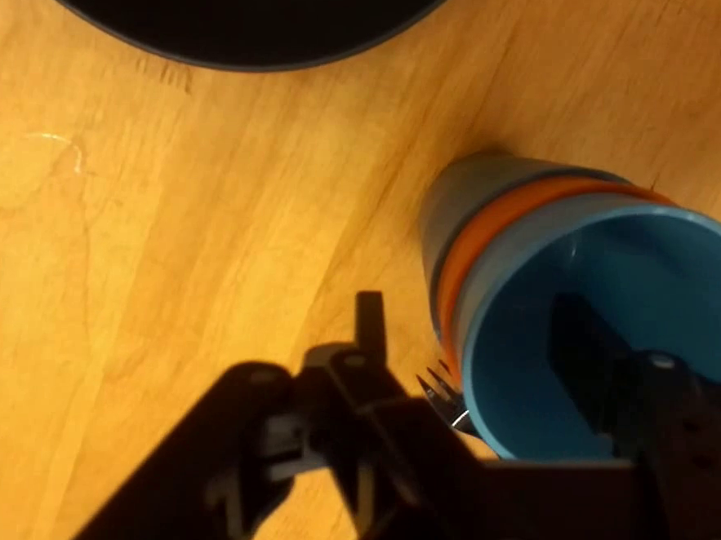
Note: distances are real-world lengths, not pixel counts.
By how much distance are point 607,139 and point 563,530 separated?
208 millimetres

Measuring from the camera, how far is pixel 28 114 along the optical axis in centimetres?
23.2

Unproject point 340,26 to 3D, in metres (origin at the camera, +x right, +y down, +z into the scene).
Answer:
(-0.007, -0.078, 0.191)

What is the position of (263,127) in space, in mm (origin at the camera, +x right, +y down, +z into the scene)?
(-39, -57, 241)

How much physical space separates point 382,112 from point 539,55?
66 millimetres

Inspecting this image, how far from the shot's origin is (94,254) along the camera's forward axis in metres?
0.25

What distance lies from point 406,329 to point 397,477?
0.19 meters

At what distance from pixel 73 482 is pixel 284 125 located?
0.669 feet

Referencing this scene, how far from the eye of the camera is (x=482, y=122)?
9.72 inches

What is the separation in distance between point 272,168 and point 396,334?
0.10 metres

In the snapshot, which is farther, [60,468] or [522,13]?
[60,468]

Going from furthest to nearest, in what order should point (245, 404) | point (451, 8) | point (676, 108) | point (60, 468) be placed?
1. point (60, 468)
2. point (676, 108)
3. point (451, 8)
4. point (245, 404)

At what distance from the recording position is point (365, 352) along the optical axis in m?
0.13

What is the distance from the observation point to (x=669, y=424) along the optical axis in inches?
3.79

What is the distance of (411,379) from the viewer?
289 millimetres

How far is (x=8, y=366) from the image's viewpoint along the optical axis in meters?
0.27

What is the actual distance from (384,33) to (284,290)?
0.13m

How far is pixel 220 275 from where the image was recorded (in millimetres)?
262

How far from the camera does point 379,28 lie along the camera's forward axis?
0.17 metres

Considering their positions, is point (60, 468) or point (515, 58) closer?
point (515, 58)

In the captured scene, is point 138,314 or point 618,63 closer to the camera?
point 618,63

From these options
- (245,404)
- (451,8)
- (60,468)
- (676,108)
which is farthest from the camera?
(60,468)

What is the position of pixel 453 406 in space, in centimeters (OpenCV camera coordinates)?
(4.5, 6.6, 29.2)
